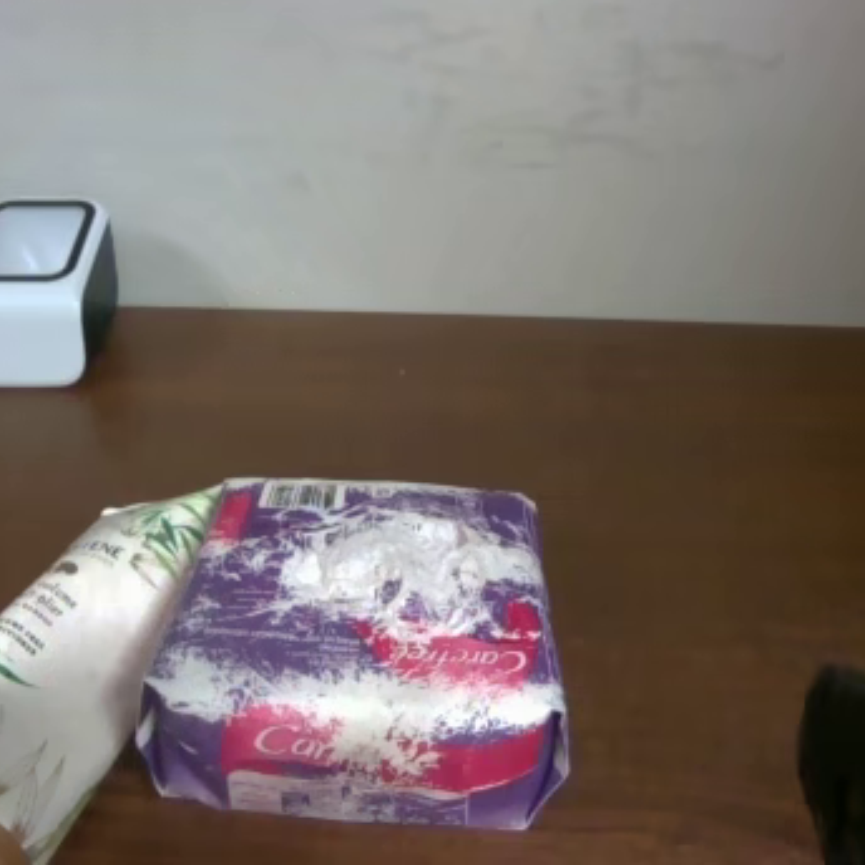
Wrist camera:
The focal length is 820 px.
What is the distance between the camera and the purple pack?
241 millimeters
Would the purple pack go between two walls 280 millimeters apart? Return a boolean.
true
